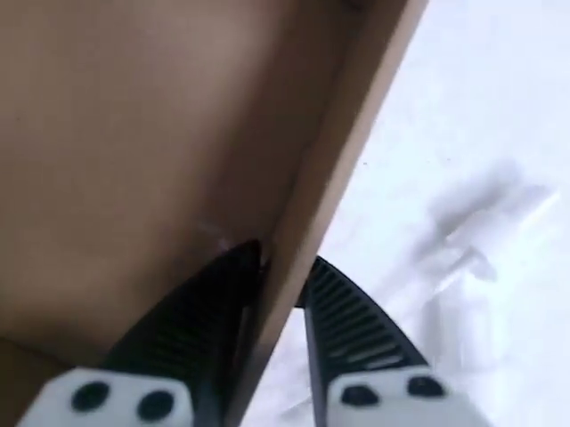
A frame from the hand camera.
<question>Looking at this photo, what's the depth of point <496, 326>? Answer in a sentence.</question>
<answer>That's 16 centimeters.</answer>
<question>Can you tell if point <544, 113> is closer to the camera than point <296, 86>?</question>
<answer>No.</answer>
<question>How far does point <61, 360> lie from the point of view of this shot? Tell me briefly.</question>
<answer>Roughly 14 centimeters from the viewpoint.</answer>
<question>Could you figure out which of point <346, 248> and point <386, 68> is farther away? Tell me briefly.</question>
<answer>Point <346, 248>, I'd say.</answer>
